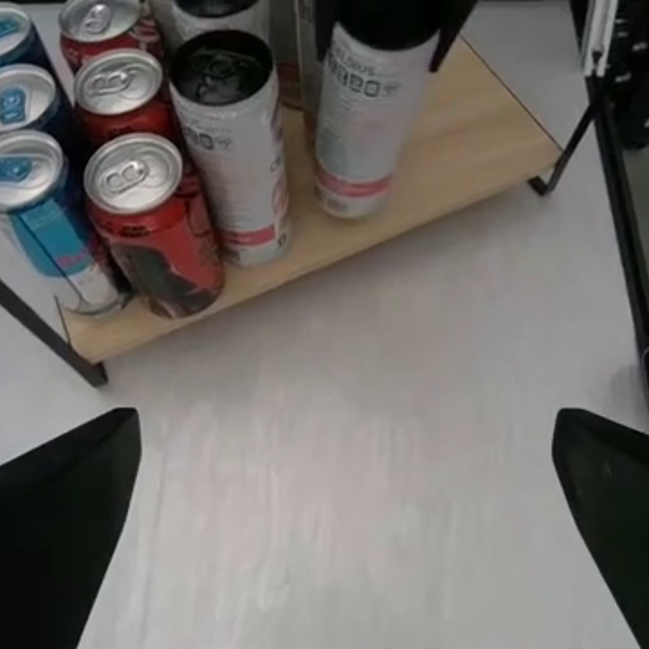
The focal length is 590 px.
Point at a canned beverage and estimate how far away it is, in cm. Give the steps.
Location: (224, 83)
Opposite edges: (189, 153), (281, 142)
Apparent span = sqrt((281 - 189)^2 + (153 - 142)^2) = 93 px
True span: about 5.1 cm
Depth = focal length * true span / apparent span = 590 * 5.1 / 93 = 32.4 cm
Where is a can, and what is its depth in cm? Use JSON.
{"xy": [145, 191], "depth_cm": 31.1}
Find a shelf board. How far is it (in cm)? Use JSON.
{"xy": [482, 146], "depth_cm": 46.3}
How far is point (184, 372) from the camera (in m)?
0.444
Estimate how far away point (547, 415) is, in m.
0.416
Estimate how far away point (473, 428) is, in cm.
41.5
